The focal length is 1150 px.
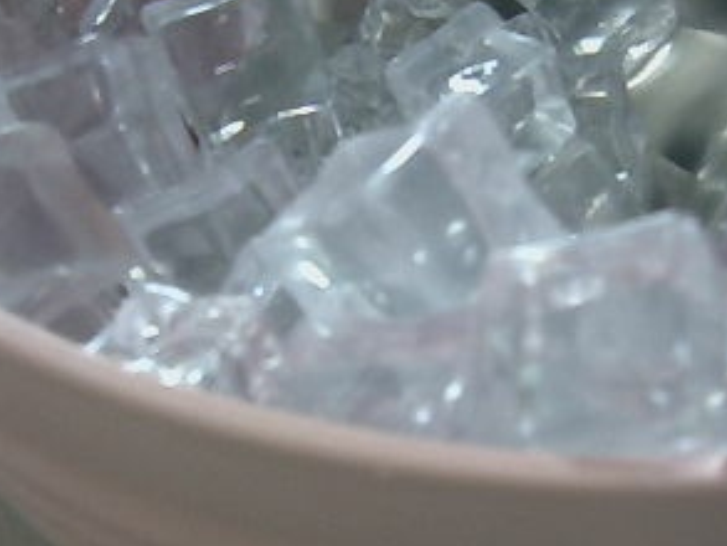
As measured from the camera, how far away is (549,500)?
10.7 centimetres

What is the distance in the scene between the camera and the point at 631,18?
218mm

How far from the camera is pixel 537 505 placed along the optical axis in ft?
0.352

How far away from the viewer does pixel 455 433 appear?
0.130 metres

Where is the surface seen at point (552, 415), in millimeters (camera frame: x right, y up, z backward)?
(20, -15, -123)

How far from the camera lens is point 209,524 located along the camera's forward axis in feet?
0.398

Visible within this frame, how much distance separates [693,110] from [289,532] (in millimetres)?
125

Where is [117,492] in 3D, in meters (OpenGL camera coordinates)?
(-0.026, -0.024, -0.124)

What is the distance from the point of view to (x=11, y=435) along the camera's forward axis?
0.129 meters

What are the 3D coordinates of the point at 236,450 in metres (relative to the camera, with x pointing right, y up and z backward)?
(-0.012, -0.017, -0.110)

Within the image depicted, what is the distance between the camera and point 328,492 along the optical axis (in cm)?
11.0

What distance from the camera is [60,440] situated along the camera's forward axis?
123 millimetres

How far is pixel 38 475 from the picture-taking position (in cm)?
13.3
